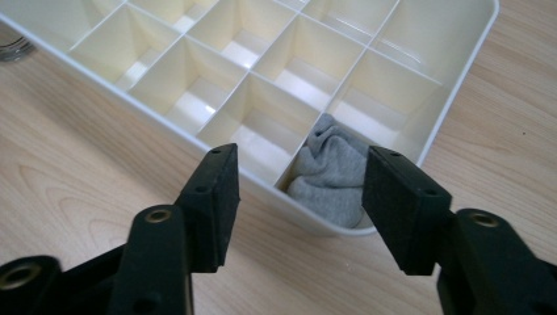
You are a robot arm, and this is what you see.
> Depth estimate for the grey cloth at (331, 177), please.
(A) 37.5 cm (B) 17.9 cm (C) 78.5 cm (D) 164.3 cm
B
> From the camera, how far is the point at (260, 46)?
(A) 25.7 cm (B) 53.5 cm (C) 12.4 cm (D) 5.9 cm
A
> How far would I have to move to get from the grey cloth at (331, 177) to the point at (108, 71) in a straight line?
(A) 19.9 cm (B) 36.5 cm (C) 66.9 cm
A
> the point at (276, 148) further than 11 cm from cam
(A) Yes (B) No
A
